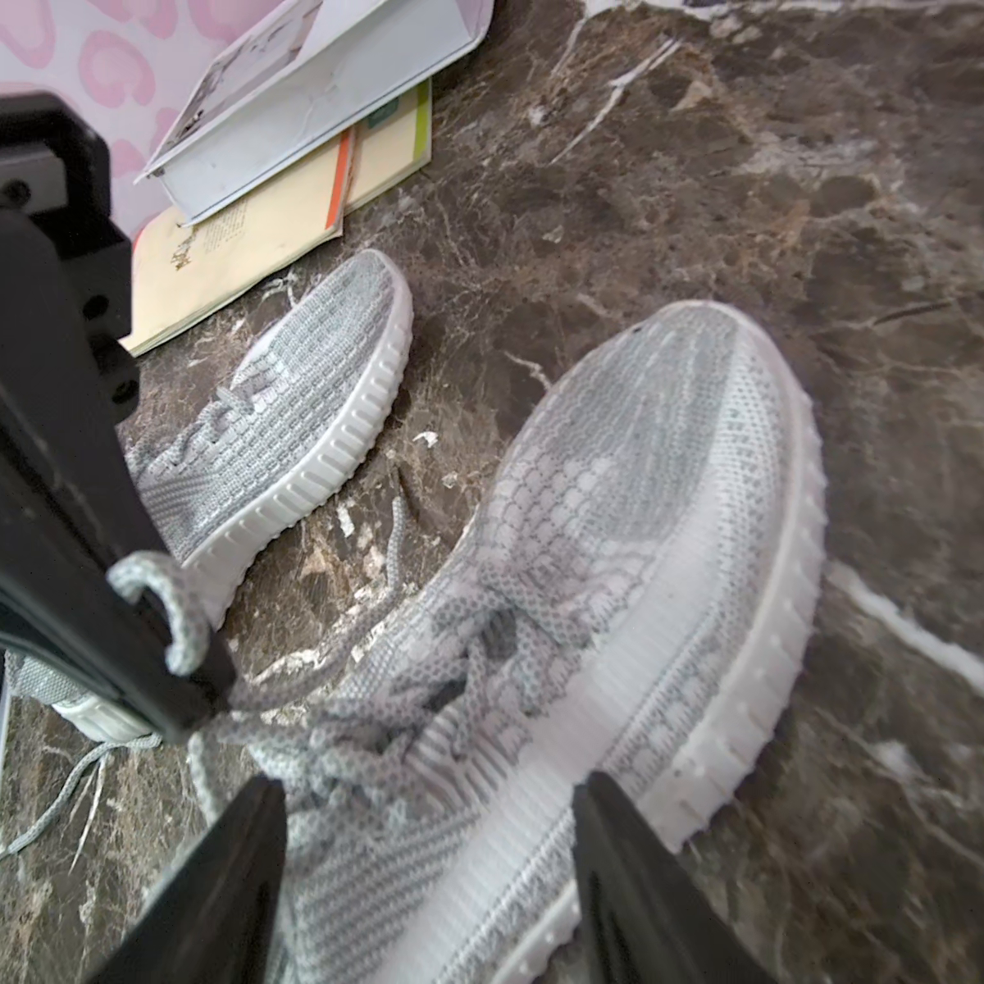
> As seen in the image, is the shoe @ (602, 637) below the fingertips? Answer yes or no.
No
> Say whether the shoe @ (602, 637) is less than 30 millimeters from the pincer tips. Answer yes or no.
No
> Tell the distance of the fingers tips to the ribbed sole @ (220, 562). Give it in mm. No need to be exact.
179 millimeters
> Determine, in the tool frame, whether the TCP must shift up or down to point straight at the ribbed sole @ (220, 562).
Down
